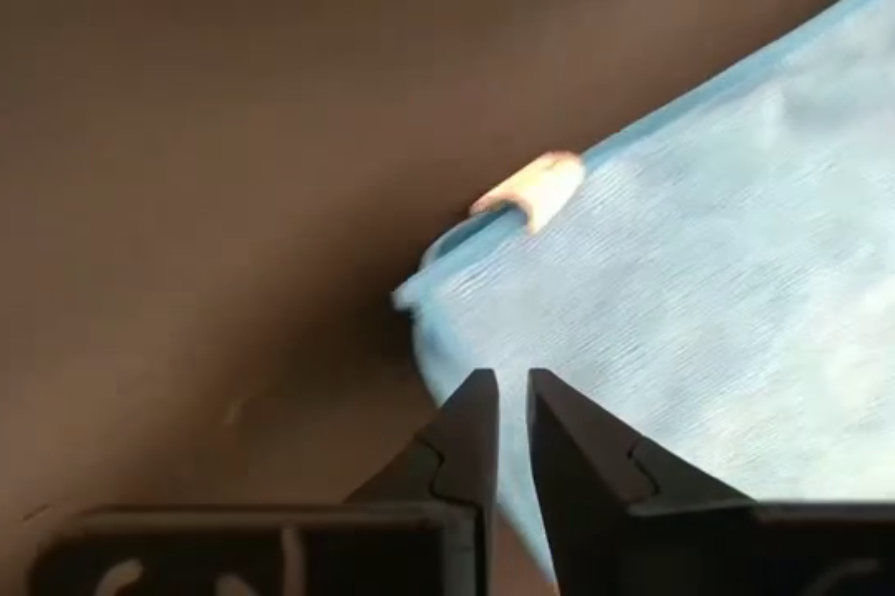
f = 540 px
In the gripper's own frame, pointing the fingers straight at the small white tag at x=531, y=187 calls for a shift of 0.8 centimetres to the right and 3.5 centimetres up.
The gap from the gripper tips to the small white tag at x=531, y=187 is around 6.3 centimetres.
